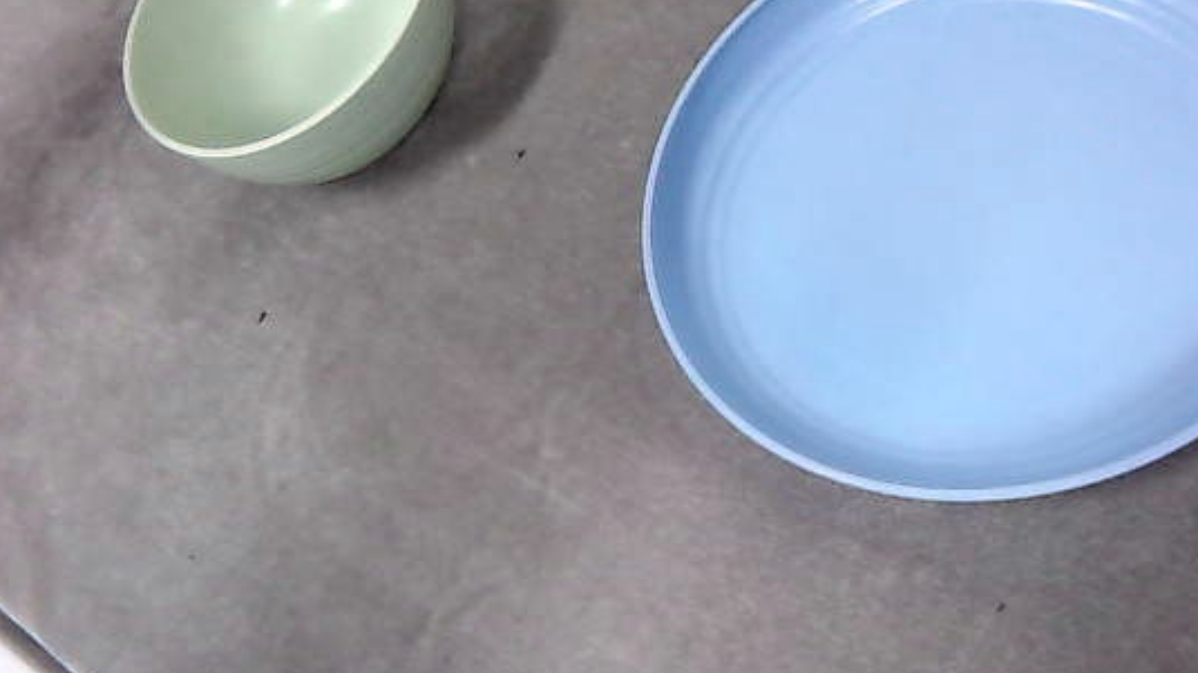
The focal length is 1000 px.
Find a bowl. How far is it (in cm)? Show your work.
Position in the image: (293, 59)
Opposite edges: (124, 69), (445, 69)
Size in pixels = 445 − 124 = 321 px
Actual size ≈ 12.8 cm
Depth = focal length × actual size ÷ size in pixels = 1000 × 12.8 ÷ 321 = 39.9 cm
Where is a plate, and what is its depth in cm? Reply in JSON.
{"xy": [991, 209], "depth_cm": 31.2}
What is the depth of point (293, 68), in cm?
43.9
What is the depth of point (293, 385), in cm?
38.6
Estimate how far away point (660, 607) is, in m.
0.314
